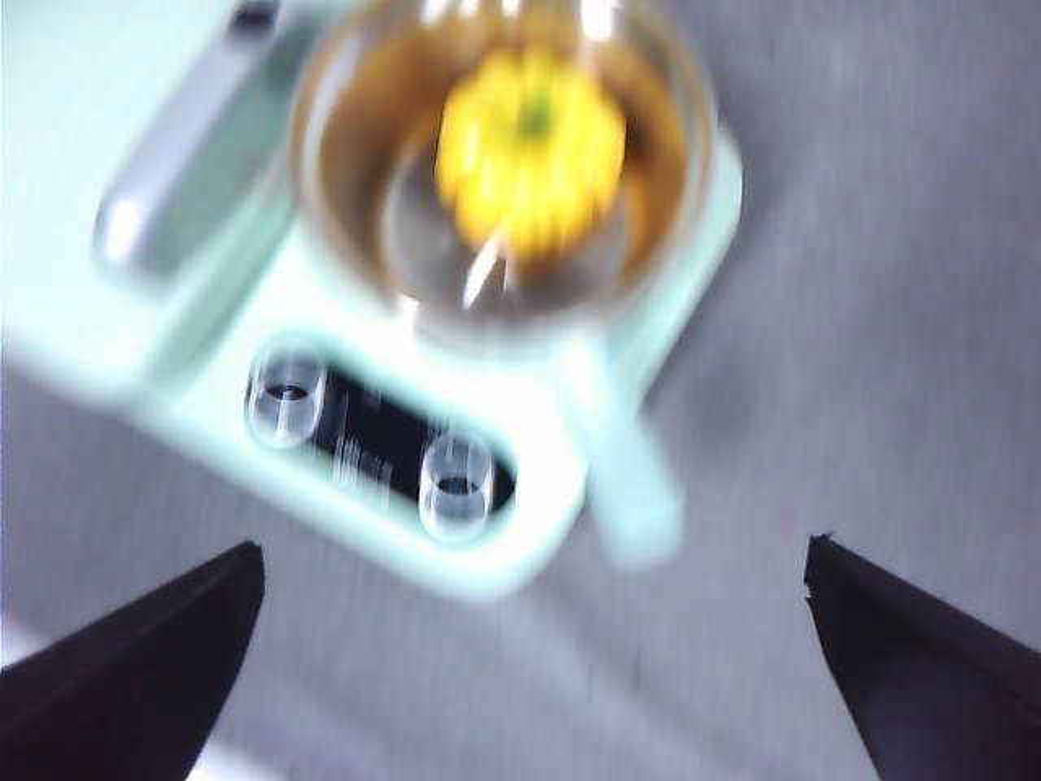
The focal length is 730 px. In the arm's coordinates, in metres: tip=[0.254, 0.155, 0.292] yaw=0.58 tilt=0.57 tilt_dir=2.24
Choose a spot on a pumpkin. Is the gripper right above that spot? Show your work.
Pumpkin: at (532, 150)
Spot straight below the gripper: (557, 546)
Error right in the image ~ -0.010 m
Error up in the image ~ 0.156 m
Image right, in the arm's axes = (cos(yaw), sin(yaw)) = (cos(0.58), sin(0.58)) = (0.836, 0.548)
Image up, in the arm's axes = (-sin(yaw), cos(yaw)) = (-0.548, 0.836)
Move = error right * image right + error up * image up = -0.010 * (0.836, 0.548) + 0.156 * (-0.548, 0.836) = (-0.094, 0.125) m
Goal = tip + move = (0.254, 0.155) + (-0.094, 0.125) = (0.160, 0.280) m
Length of the move = sqrt((-0.094)**2 + 0.125**2) = 0.156 m
Lined up (within 0.02 m)? 0.156 >= 0.02, so no
